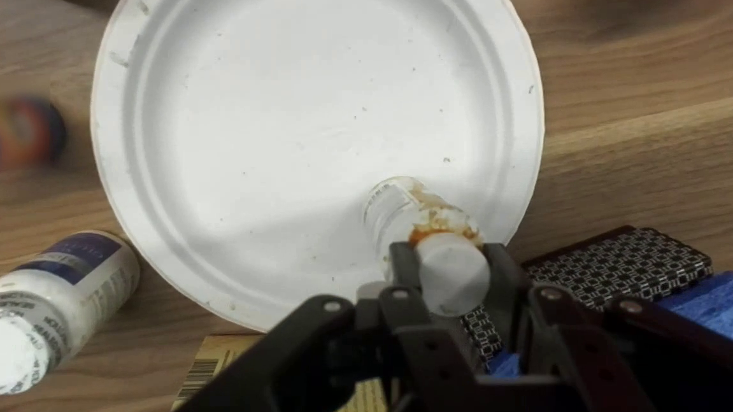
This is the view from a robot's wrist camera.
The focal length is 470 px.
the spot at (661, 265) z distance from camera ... 8.7 inches
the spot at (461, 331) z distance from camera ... 9.5 inches
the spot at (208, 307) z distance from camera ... 9.8 inches
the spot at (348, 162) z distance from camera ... 9.9 inches
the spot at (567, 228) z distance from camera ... 10.6 inches
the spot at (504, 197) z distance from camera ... 9.6 inches
